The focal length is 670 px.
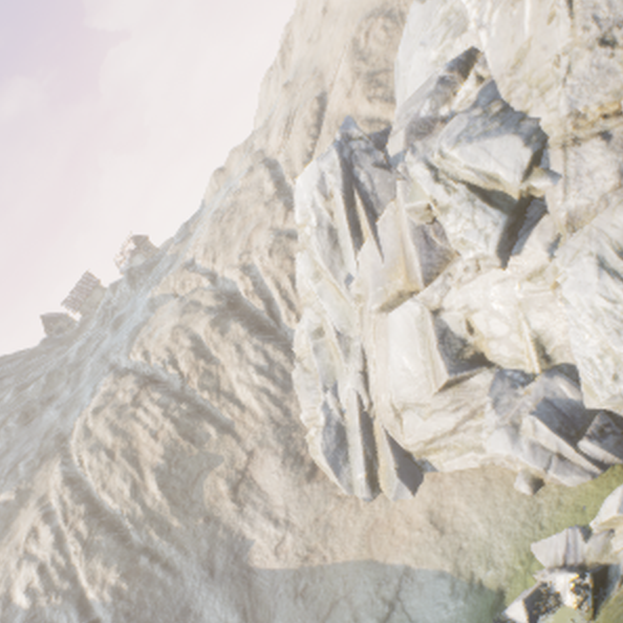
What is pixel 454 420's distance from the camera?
2705 centimetres

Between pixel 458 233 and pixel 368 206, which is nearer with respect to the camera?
pixel 458 233

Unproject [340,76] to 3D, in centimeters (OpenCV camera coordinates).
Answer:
(163, -1582, 4967)

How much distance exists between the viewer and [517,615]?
2027 centimetres

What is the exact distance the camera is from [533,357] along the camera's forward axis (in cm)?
2447

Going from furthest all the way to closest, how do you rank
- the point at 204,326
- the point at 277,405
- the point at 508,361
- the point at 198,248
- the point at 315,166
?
the point at 198,248
the point at 204,326
the point at 277,405
the point at 315,166
the point at 508,361

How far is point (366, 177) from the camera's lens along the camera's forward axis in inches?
1244

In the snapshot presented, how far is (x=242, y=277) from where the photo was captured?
4680cm

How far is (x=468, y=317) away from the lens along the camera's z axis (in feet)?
87.6

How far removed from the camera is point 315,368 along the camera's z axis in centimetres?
3600

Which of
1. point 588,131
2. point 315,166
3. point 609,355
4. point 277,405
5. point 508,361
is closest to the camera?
point 609,355

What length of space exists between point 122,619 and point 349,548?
13730 millimetres

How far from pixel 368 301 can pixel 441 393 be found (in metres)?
6.03

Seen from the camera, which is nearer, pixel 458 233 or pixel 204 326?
pixel 458 233

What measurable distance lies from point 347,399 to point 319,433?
2.29 metres

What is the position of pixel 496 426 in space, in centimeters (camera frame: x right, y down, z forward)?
(651, 431, 2484)

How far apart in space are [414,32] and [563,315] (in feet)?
67.8

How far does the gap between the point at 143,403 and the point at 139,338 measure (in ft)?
35.2

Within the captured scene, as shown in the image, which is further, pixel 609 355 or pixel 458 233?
pixel 458 233

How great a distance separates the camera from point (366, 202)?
31680 millimetres

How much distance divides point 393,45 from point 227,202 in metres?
21.0

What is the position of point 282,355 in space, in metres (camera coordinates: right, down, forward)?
(-1.88, 2.74, 39.26)

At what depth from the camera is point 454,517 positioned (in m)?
25.5
